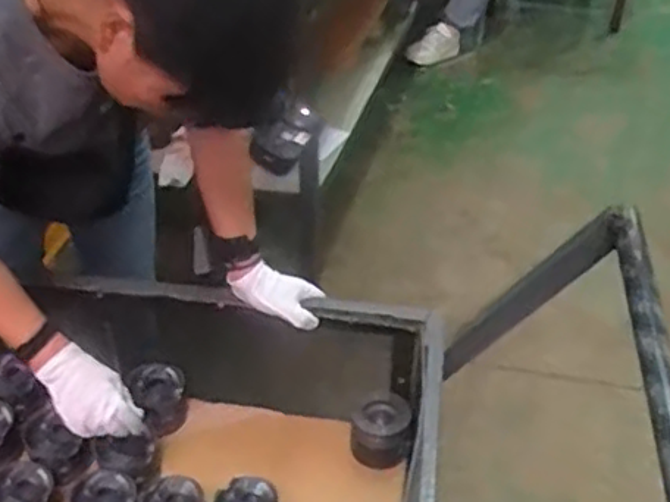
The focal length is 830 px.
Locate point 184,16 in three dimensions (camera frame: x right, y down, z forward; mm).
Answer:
(-137, -213, 746)

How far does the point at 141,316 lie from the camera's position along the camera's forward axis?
132.1 centimetres

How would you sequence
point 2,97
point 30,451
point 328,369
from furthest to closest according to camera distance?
point 328,369 → point 30,451 → point 2,97

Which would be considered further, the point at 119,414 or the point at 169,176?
the point at 169,176

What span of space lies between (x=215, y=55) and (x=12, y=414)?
0.732 meters

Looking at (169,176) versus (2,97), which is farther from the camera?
(169,176)

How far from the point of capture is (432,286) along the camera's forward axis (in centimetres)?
242.6

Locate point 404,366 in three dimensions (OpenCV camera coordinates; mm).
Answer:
(100, 166, 1194)

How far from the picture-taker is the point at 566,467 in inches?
70.95

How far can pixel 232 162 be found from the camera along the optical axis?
108.3cm

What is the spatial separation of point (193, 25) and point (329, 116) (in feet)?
4.419

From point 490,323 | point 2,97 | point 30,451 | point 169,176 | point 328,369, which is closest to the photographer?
point 2,97

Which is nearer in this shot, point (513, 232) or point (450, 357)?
point (450, 357)

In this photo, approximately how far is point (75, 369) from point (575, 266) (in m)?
0.656

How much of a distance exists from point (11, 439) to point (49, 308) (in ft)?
0.655

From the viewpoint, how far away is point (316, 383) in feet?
4.942

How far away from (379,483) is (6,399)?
1.900ft

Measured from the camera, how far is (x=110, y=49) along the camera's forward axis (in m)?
0.771

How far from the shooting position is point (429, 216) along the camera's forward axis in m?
2.513

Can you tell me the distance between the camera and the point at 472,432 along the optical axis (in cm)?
183.6

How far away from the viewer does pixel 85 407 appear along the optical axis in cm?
106.8

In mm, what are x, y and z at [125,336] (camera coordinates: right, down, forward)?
(-341, 140, 1332)

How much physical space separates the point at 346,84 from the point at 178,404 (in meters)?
1.077
